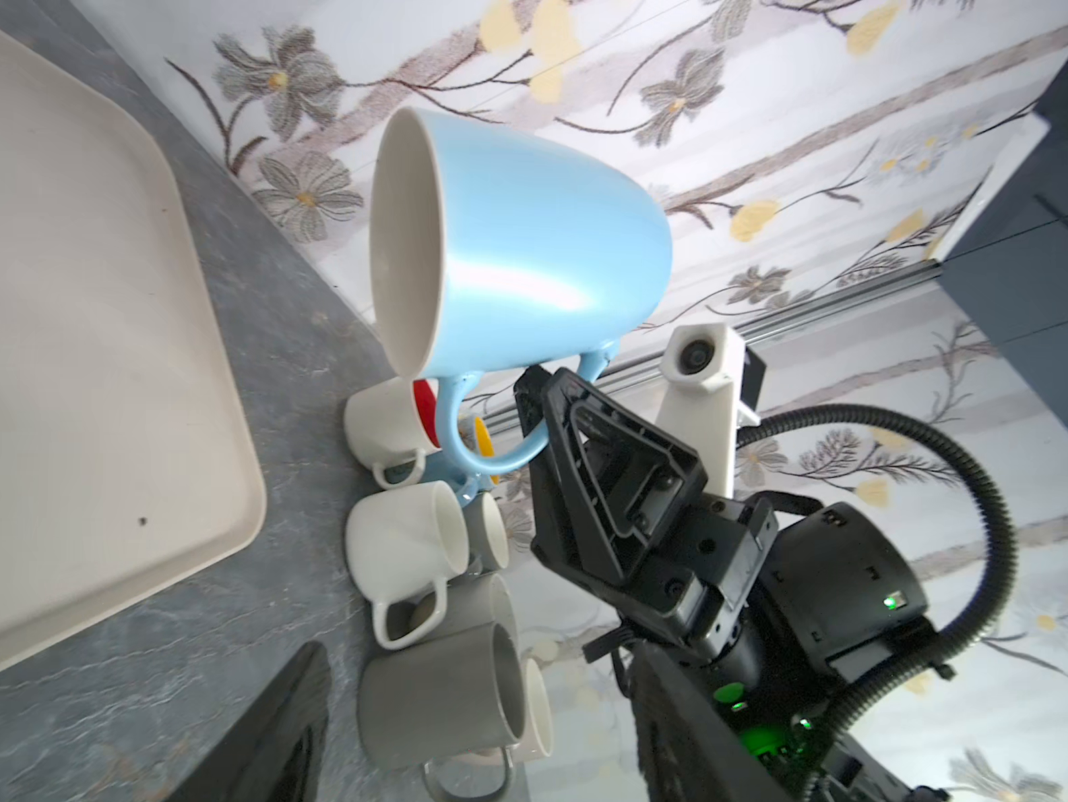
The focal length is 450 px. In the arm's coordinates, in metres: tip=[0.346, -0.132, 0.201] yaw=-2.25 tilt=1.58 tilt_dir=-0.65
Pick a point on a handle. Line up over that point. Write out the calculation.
Handle: at (453, 386)
Spot straight below the gripper: left of the picture
Gap right in the picture ≈ -0.026 m (measured in the arm's xy plane; from this camera angle, the point appears right of the landing spot)
Gap up in the picture ≈ 0.080 m
Picture right, in the arm's axes = (cos(yaw), sin(yaw)) = (cos(-2.25), sin(-2.25)) = (-0.628, -0.778)
Picture up, in the arm's axes = (-sin(yaw), cos(yaw)) = (0.778, -0.628)
Move = gap right × picture right + gap up × picture up = -0.026 × (-0.628, -0.778) + 0.080 × (0.778, -0.628) = (0.079, -0.030) m
Target = tip + move = (0.346, -0.132) + (0.079, -0.030) = (0.425, -0.162) m
Length of the move = √(0.079² + (-0.030)²) = 0.085 m
Lined up to begin with (within 0.02 m)? 0.085 ≥ 0.02, so no
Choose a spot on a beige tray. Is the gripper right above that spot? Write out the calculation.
Beige tray: at (40, 465)
Spot straight below the gripper: left of the picture
Gap right in the picture ≈ -0.054 m (measured in the arm's xy plane; from this camera angle, the point appears right of the landing spot)
Gap up in the picture ≈ 0.102 m
Picture right, in the arm's axes = (cos(yaw), sin(yaw)) = (cos(-2.25), sin(-2.25)) = (-0.628, -0.778)
Picture up, in the arm's axes = (-sin(yaw), cos(yaw)) = (0.778, -0.628)
Move = gap right × picture right + gap up × picture up = -0.054 × (-0.628, -0.778) + 0.102 × (0.778, -0.628) = (0.113, -0.022) m
Target = tip + move = (0.346, -0.132) + (0.113, -0.022) = (0.459, -0.154) m
Length of the move = √(0.113² + (-0.022)²) = 0.115 m
Lined up (within 0.02 m)? 0.115 ≥ 0.02, so no
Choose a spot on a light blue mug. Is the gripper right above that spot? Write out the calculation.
Light blue mug: at (521, 243)
Spot straight below the gripper: left of the picture
Gap right in the picture ≈ -0.059 m (measured in the arm's xy plane; from this camera angle, the point appears right of the landing spot)
Gap up in the picture ≈ 0.077 m
Picture right, in the arm's axes = (cos(yaw), sin(yaw)) = (cos(-2.25), sin(-2.25)) = (-0.628, -0.778)
Picture up, in the arm's axes = (-sin(yaw), cos(yaw)) = (0.778, -0.628)
Move = gap right × picture right + gap up × picture up = -0.059 × (-0.628, -0.778) + 0.077 × (0.778, -0.628) = (0.097, -0.002) m
Target = tip + move = (0.346, -0.132) + (0.097, -0.002) = (0.443, -0.134) m
Length of the move = √(0.097² + (-0.002)²) = 0.097 m
Lined up (within 0.02 m)? 0.097 ≥ 0.02, so no
